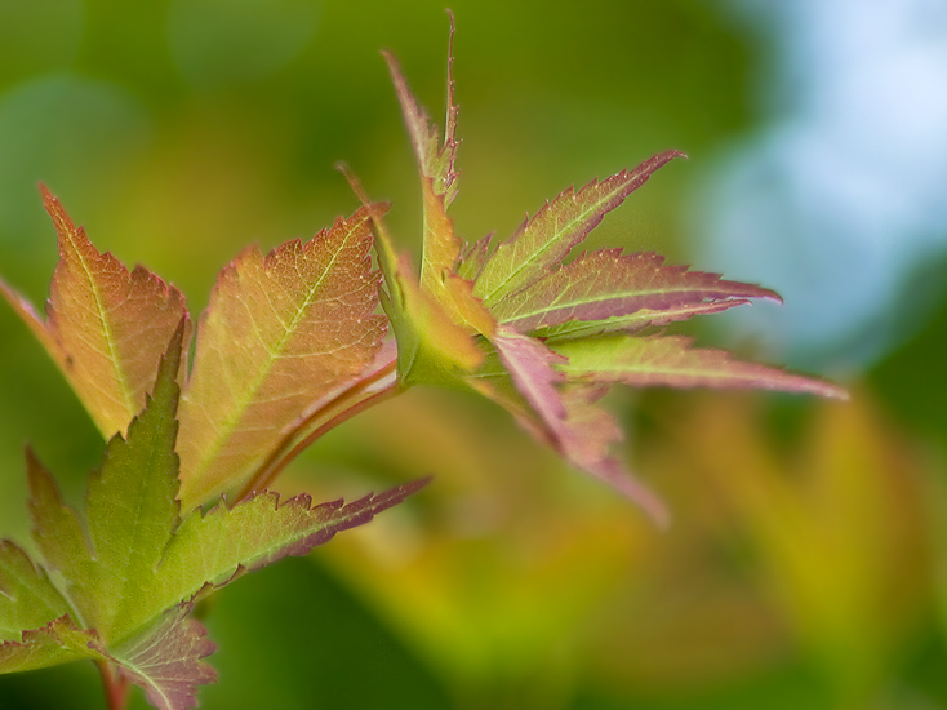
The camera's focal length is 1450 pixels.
Looking through the camera, point (631, 323) is about 11.3 centimeters away.
distance from the young maple leaf at (552, 309) to point (3, 581) is roughly 4.6 centimeters
In camera coordinates, the orange-tinted leaf at (276, 351) has a depth of 11.5 centimeters.
The direct distance between the orange-tinted leaf at (276, 351) and point (631, 323) works out to 2.8 centimeters.
The distance between the lens and the young maple leaf at (552, 309) is 11.3 centimeters.
